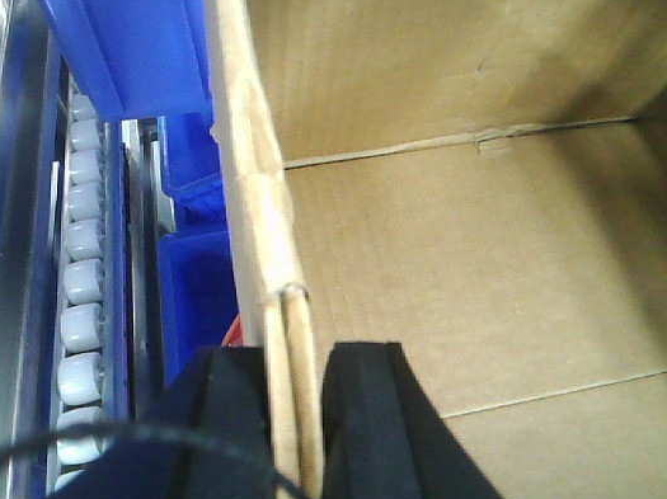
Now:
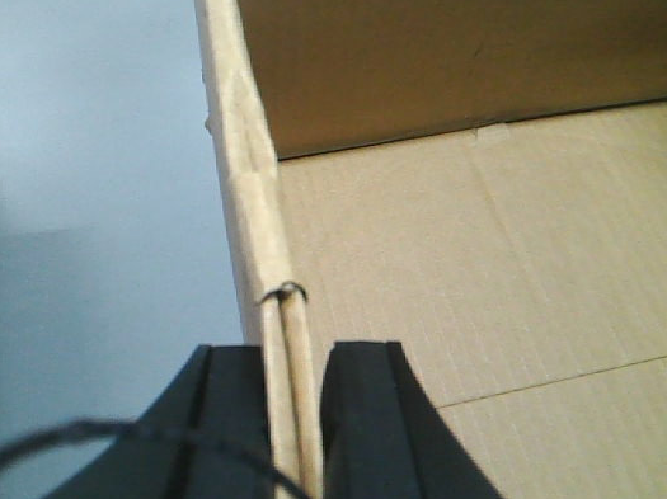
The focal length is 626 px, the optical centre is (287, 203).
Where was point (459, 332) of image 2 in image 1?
[524, 341]
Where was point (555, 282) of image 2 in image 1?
[625, 297]
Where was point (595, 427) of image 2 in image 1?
[661, 447]
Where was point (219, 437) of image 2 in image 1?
on the gripper
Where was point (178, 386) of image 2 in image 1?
on the gripper
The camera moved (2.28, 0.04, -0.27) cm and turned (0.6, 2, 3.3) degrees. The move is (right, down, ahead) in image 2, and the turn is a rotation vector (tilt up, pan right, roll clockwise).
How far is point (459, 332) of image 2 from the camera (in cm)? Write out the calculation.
In image 1: (524, 341)
Lens distortion: small
Corrected for the turn = (524, 341) rotated by (-0.6, -2, -3.3) degrees = (507, 333)
Parallax in x = 507 - 459 = 48 px
Pixels from centre = 507 - 287 = 220 px
Depth = (focal length · move right - pixels from centre · move ahead) / parallax = (626 · 2.28 - 220 · (-0.27)) / 48 = (1427.28 - (-59.4)) / 48 = 1486.68 / 48 = 31.0 cm
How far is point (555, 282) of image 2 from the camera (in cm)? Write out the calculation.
In image 1: (625, 297)
Lens distortion: small
Corrected for the turn = (625, 297) rotated by (-0.6, -2, -3.3) degrees = (603, 283)
Parallax in x = 603 - 555 = 48 px
Pixels from centre = 603 - 287 = 316 px
Depth = (focal length · move right - pixels from centre · move ahead) / parallax = (626 · 2.28 - 316 · (-0.27)) / 48 = (1427.28 - (-85.32)) / 48 = 1512.6 / 48 = 31.5 cm
